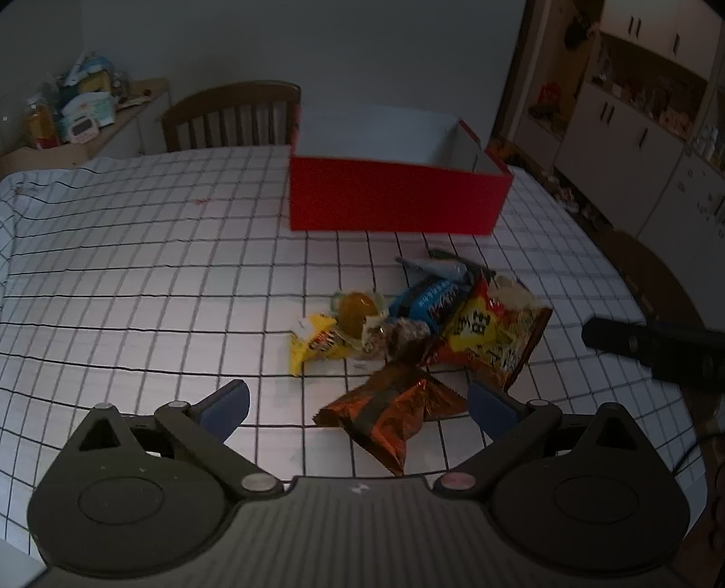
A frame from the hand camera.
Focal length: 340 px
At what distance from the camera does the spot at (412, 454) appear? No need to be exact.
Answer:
10 in.
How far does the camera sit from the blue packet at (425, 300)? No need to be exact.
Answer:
12 in.
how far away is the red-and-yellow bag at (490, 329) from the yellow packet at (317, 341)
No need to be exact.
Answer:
6 in.
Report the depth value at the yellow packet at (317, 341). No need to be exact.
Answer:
11 in.
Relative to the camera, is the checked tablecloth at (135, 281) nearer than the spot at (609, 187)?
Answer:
Yes.
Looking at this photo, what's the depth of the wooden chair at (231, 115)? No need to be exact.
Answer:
35 in.
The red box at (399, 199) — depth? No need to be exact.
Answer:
16 in.
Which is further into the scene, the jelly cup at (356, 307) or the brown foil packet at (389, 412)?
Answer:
The jelly cup.
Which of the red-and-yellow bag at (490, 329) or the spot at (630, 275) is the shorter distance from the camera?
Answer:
The red-and-yellow bag at (490, 329).
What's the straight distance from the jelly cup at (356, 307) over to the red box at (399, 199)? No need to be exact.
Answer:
6 in.
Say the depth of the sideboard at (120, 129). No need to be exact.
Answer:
25 in.
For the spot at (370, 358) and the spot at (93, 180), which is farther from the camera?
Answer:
The spot at (93, 180).
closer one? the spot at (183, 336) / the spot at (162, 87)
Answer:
The spot at (183, 336).
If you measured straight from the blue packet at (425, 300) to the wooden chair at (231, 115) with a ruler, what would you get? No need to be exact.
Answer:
37 in.
